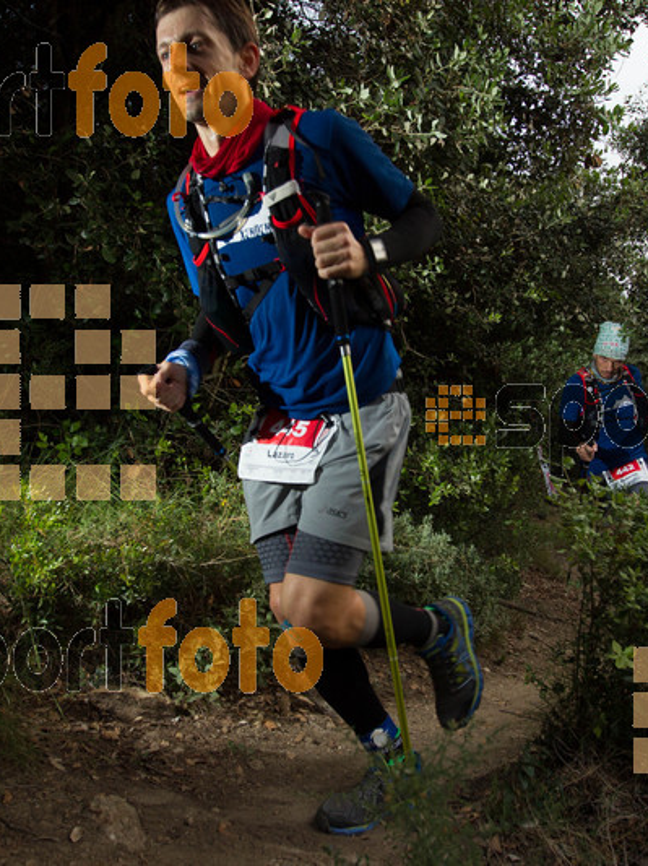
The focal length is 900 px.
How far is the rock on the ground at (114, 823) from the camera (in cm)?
342.2
